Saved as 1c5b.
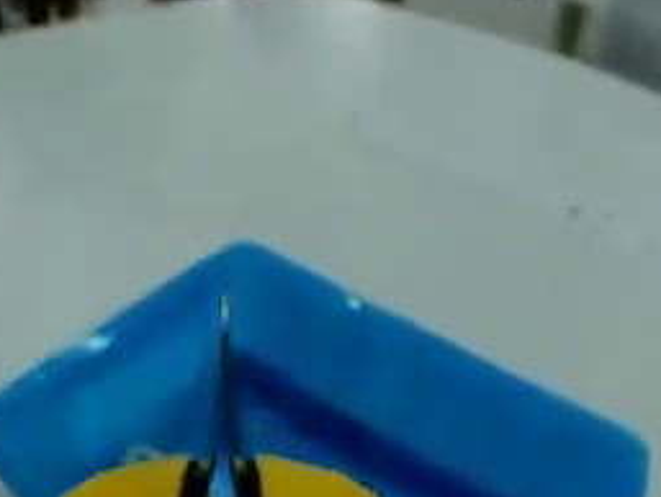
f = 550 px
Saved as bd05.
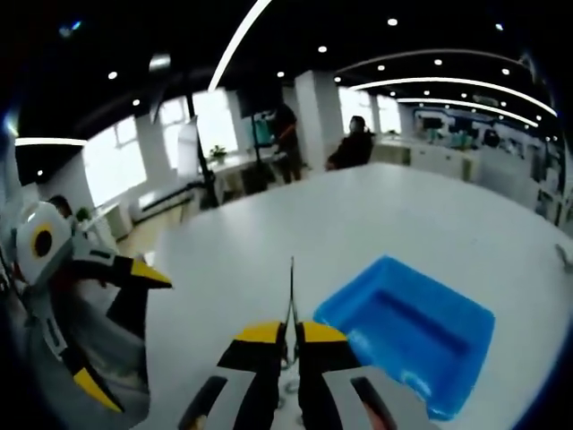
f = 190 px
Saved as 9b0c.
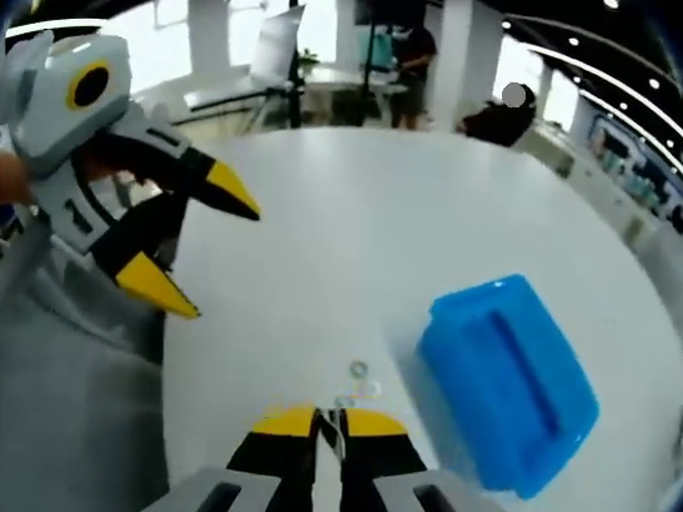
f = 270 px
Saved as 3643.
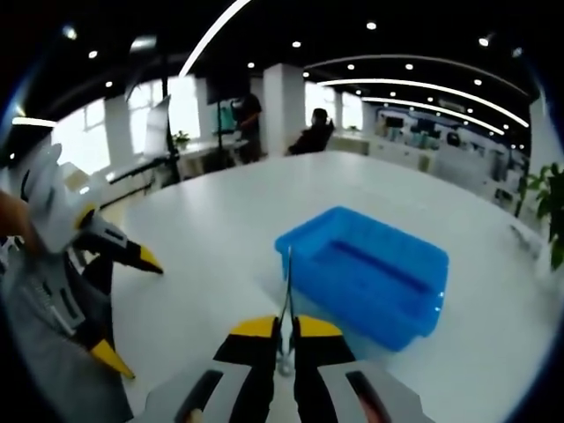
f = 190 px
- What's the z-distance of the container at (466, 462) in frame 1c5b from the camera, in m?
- Roughly 0.182m.
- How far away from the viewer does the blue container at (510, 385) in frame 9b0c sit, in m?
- Around 0.188m.
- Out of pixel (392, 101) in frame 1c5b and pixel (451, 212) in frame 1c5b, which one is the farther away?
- pixel (392, 101) in frame 1c5b
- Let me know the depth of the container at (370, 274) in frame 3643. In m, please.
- It's roughly 0.208m from the lens.
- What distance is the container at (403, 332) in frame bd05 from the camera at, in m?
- 0.164m, roughly.
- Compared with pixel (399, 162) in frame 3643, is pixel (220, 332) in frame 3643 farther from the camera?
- Nope
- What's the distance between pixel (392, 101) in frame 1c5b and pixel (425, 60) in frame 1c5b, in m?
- Best guess: 0.185m.
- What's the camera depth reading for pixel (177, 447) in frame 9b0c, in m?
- That's 0.129m.
